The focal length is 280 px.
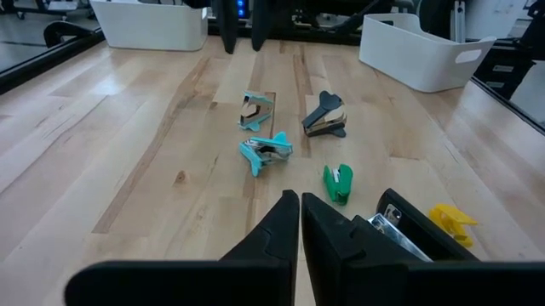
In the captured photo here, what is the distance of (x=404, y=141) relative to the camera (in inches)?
11.62

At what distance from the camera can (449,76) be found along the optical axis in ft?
1.329

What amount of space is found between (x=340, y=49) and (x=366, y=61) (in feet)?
0.285

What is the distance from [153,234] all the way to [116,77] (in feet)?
0.932

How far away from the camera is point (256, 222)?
0.635 feet

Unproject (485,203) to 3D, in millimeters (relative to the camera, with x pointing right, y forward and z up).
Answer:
(175, 227, -41)

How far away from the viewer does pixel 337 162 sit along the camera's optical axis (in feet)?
0.844

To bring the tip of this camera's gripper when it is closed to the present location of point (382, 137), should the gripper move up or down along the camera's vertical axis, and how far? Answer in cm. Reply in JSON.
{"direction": "up", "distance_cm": 3.8}

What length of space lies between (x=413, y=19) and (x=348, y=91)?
23.5 centimetres

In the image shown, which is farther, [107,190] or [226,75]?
[226,75]

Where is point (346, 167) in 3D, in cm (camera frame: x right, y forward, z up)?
(6.0, 23.1, -1.1)

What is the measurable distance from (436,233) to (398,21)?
0.460 metres

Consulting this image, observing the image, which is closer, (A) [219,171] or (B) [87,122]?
(A) [219,171]

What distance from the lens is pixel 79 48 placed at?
45.9 cm

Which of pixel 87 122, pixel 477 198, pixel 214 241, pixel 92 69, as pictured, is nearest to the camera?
pixel 214 241

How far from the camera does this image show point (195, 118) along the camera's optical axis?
300 millimetres

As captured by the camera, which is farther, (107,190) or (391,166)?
(391,166)

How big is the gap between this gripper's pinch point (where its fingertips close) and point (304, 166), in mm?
140

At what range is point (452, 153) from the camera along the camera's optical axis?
0.283 metres

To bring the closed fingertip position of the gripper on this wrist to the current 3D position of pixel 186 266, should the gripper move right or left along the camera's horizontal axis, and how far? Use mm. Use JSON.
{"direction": "left", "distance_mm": 21}

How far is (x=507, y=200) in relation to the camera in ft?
0.759

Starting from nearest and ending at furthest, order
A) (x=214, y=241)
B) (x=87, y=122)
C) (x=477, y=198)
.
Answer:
(x=214, y=241) < (x=477, y=198) < (x=87, y=122)

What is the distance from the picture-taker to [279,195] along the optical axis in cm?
21.7

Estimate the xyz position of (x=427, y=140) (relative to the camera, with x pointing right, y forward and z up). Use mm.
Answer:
(168, 300, 16)

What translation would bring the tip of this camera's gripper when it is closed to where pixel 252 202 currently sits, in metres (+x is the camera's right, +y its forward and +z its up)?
(-0.027, 0.099, -0.017)

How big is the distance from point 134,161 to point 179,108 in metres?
0.101

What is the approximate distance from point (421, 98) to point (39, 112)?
47.2 centimetres
